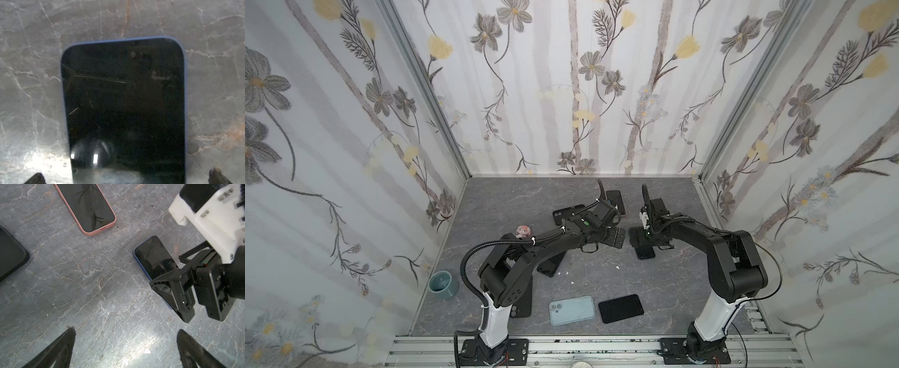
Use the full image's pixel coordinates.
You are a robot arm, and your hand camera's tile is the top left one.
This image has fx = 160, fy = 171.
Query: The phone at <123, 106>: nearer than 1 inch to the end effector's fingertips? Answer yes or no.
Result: no
